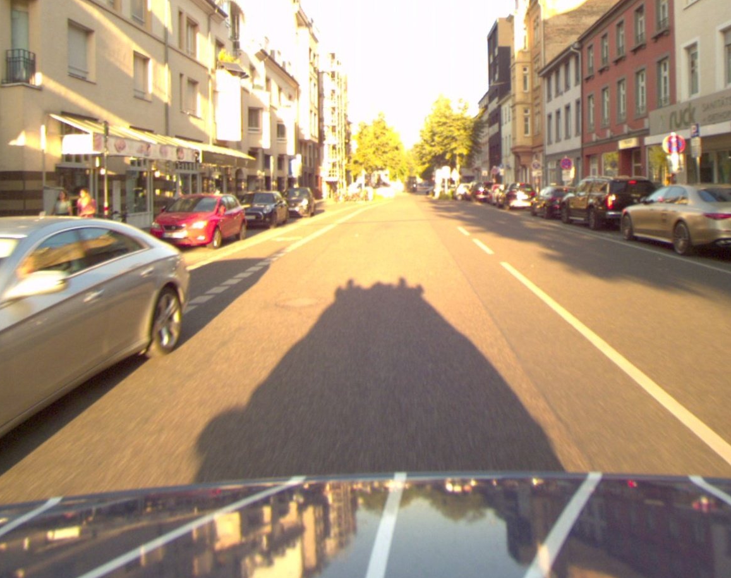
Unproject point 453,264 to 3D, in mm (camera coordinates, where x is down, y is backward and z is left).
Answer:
(-512, -11123, -1727)

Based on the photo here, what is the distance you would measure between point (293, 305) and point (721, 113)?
1398cm

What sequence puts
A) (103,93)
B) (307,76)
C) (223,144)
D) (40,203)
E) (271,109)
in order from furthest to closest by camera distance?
(307,76)
(271,109)
(223,144)
(103,93)
(40,203)

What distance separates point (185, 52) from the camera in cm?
2437

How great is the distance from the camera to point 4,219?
15.3m

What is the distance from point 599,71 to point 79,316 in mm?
29877

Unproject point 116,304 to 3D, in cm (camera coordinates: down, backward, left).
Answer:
(9, -476, 194)

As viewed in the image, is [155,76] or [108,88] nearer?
[108,88]

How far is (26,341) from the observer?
12.3 ft

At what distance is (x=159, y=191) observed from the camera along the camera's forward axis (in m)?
22.8

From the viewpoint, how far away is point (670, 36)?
20.1 meters

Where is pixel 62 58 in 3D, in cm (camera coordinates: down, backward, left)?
(-654, -1597, 854)

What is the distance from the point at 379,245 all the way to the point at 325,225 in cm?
893

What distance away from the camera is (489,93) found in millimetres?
71923

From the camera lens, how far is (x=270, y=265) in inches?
492

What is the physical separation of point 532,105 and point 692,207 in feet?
120

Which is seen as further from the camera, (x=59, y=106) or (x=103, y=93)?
(x=103, y=93)

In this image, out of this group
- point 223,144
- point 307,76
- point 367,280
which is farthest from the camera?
point 307,76

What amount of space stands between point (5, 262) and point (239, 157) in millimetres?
25504

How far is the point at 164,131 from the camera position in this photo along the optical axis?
22718 millimetres

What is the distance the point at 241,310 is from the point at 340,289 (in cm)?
174

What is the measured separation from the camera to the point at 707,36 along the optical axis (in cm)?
1746

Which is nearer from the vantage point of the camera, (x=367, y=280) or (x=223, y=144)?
(x=367, y=280)
